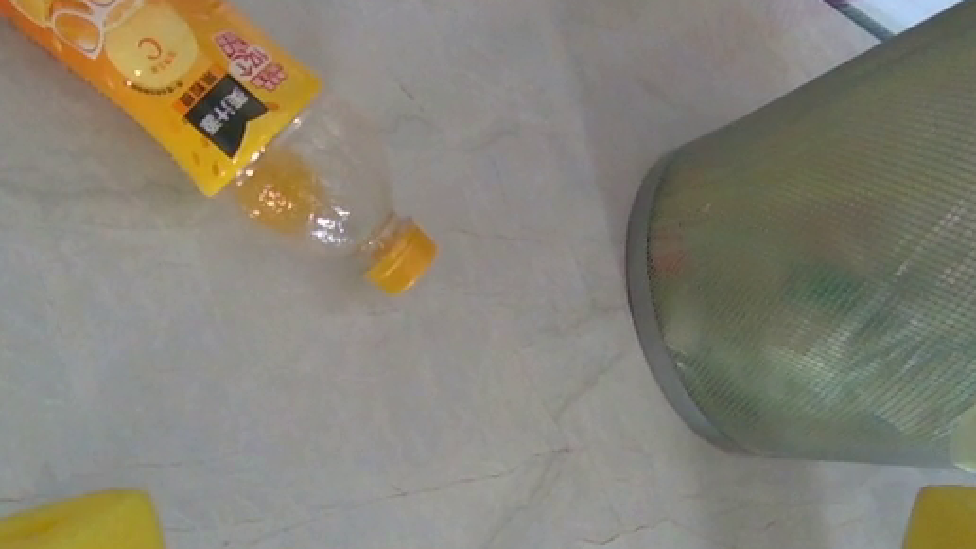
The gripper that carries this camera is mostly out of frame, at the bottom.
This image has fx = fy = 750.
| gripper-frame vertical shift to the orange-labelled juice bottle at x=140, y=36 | up by 2.7 centimeters |
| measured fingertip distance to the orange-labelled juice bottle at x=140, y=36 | 23.1 centimeters |
